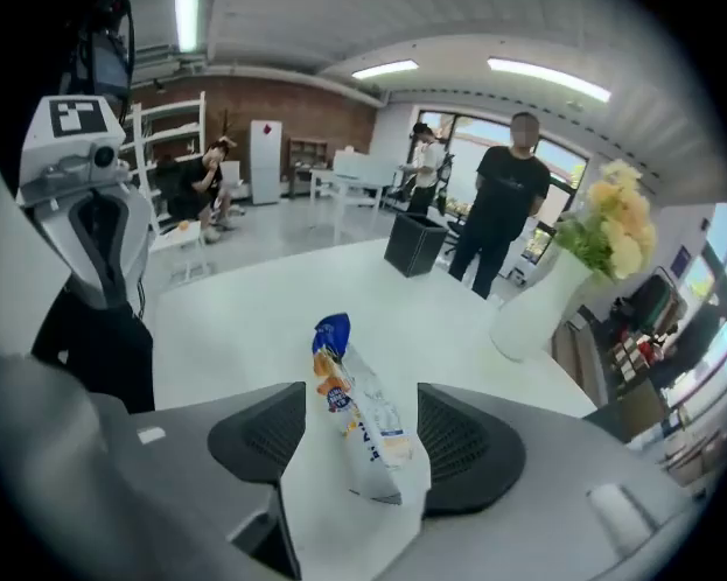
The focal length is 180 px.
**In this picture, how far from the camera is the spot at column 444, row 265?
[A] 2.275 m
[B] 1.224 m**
A

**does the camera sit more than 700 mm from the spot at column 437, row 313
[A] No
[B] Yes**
A

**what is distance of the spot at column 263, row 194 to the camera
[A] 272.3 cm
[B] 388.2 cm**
A

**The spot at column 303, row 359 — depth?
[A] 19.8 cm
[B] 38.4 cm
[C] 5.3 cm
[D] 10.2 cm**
A

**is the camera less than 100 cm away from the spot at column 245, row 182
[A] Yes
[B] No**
B

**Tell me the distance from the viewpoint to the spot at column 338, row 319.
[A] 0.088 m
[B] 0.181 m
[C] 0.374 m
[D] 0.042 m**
B

